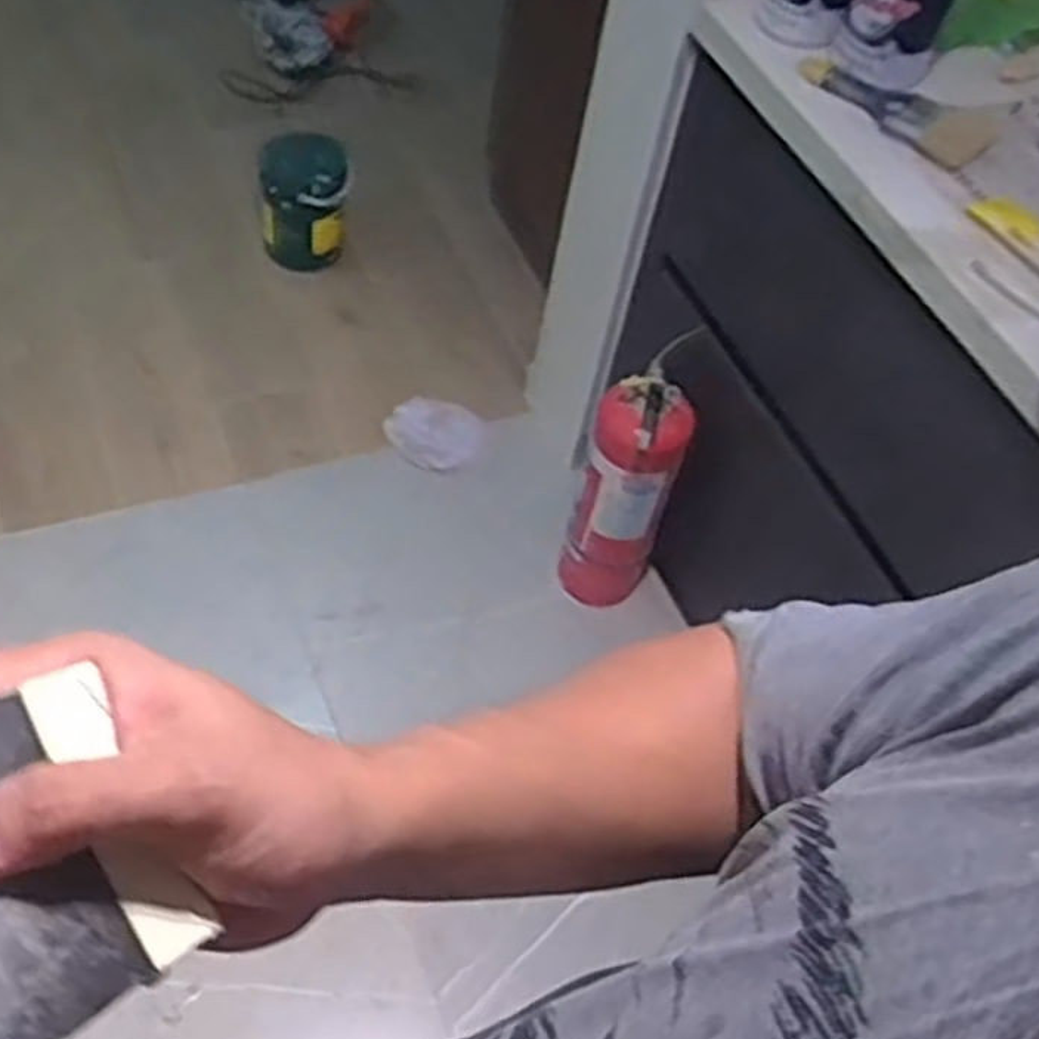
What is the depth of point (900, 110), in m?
1.24
